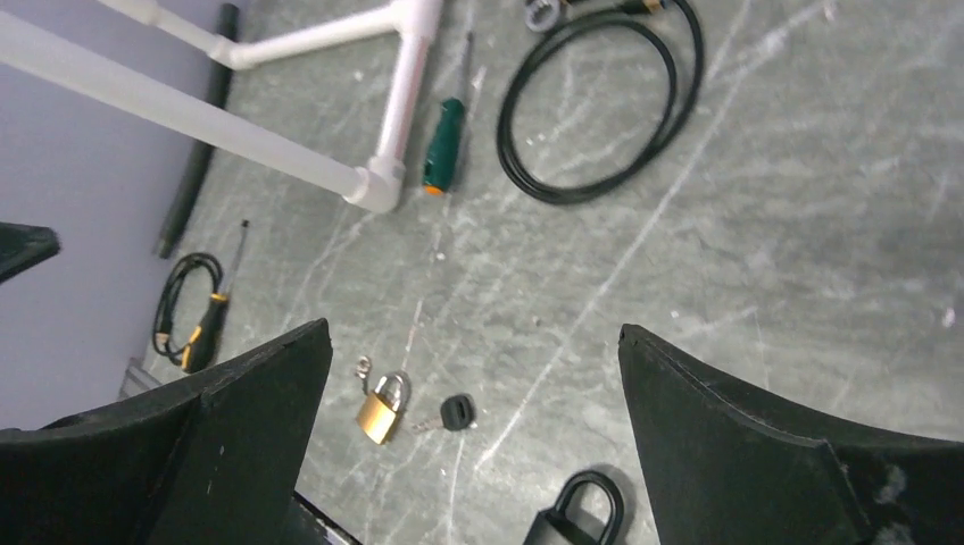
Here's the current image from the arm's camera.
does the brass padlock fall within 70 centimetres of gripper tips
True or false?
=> True.
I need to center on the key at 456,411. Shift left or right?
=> Left.
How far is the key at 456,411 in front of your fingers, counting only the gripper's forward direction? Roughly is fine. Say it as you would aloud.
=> Eight centimetres.
